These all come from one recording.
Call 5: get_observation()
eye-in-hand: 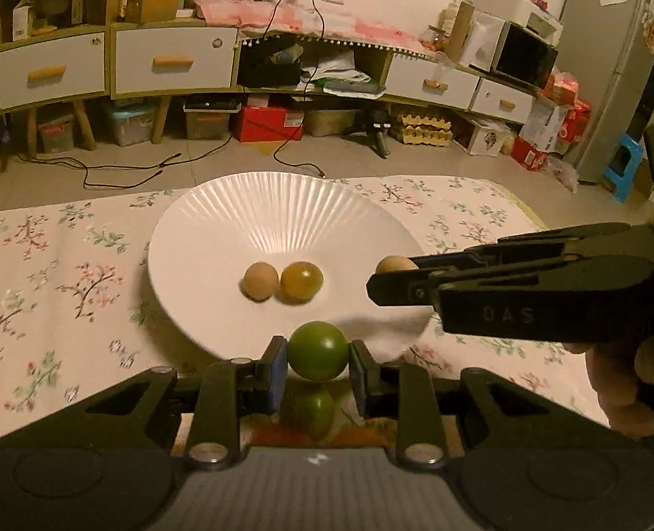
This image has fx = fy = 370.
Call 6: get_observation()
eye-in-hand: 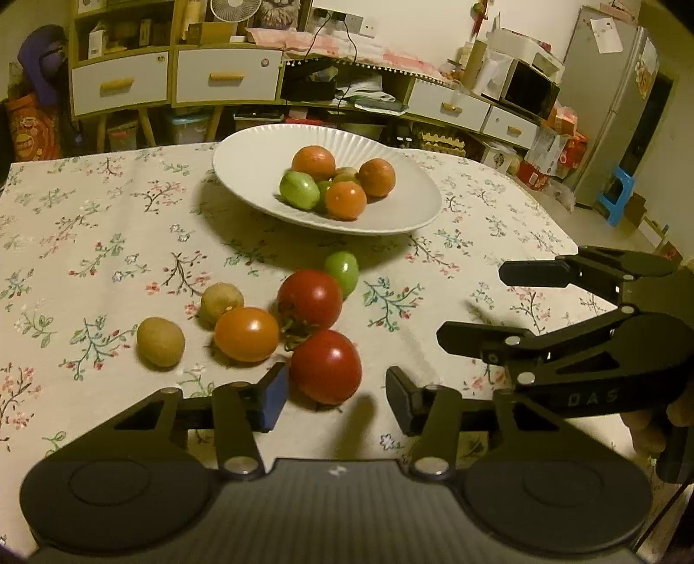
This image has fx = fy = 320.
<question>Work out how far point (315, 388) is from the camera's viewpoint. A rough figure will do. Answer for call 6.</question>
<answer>15cm</answer>
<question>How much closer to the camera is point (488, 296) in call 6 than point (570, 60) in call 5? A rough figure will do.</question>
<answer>125cm</answer>
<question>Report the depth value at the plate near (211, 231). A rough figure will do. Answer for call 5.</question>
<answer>28cm</answer>
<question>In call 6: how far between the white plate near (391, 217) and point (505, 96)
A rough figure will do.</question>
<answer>152cm</answer>
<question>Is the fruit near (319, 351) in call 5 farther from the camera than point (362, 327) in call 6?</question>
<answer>No</answer>
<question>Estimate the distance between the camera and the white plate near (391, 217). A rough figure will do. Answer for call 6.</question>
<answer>27cm</answer>
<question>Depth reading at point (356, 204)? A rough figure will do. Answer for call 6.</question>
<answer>24cm</answer>
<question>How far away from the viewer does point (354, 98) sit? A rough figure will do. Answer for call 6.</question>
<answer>107cm</answer>
